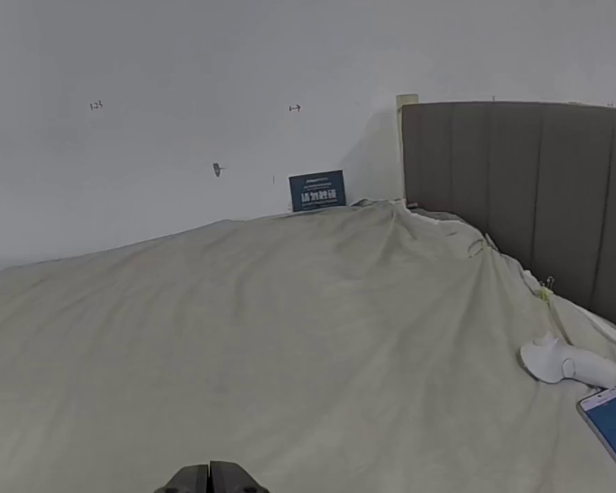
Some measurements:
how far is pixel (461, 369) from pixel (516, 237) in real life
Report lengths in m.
0.35

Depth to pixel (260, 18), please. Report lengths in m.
1.10

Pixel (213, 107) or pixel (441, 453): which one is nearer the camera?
pixel (441, 453)

